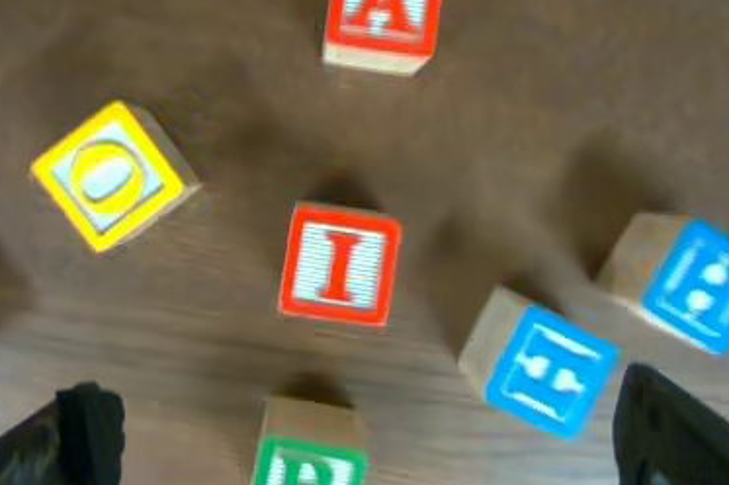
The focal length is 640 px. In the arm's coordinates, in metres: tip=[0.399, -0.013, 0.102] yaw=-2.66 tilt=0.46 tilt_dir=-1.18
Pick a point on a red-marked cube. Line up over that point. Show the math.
Red-marked cube: at (343, 239)
Where the gripper would land: (329, 313)
Gap right in the picture ≈ 0.004 m
Gap up in the picture ≈ 0.021 m
Picture right, in the arm's axes = (cos(yaw), sin(yaw)) = (cos(-2.66), sin(-2.66)) = (-0.886, -0.463)
Picture up, in the arm's axes = (-sin(yaw), cos(yaw)) = (0.463, -0.886)
Move = gap right * picture right + gap up * picture up = 0.004 * (-0.886, -0.463) + 0.021 * (0.463, -0.886) = (0.006, -0.020) m
New position = tip + move = (0.399, -0.013) + (0.006, -0.020) = (0.405, -0.033) m
Length of the move = sqrt(0.006^2 + (-0.020)^2) = 0.021 m
Lined up to begin with (within 0.02 m)? 0.021 >= 0.02, so no
